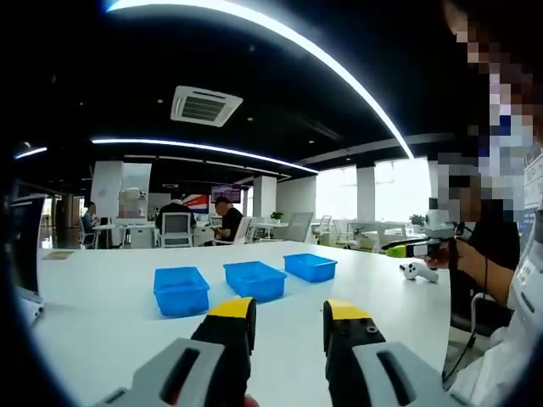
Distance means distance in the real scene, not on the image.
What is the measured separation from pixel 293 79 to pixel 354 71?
779 mm

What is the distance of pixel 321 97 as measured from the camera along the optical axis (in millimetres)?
2162

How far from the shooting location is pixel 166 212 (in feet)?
7.104

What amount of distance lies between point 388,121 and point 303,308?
304.4 centimetres

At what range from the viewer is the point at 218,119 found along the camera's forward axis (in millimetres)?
2350

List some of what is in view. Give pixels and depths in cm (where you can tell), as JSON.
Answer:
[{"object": "white desk", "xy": [102, 297]}, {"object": "ceiling air vent", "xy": [205, 105], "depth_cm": 191.8}]

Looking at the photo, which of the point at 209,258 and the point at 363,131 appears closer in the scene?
the point at 209,258

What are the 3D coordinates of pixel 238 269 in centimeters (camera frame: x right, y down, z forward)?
(-14.1, 16.1, 52.8)

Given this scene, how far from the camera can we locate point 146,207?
9.409 feet

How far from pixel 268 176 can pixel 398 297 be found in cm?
520.2

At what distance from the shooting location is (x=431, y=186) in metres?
3.038

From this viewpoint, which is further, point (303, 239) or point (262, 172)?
point (262, 172)

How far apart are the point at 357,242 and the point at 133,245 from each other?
4603mm

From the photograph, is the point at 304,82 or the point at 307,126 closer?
the point at 304,82

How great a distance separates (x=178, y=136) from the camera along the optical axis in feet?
9.404

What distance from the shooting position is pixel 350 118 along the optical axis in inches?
103.31

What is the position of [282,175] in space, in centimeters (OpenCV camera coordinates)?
(-4.3, -125.9, 536.5)

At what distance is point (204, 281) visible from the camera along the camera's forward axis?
0.367 metres
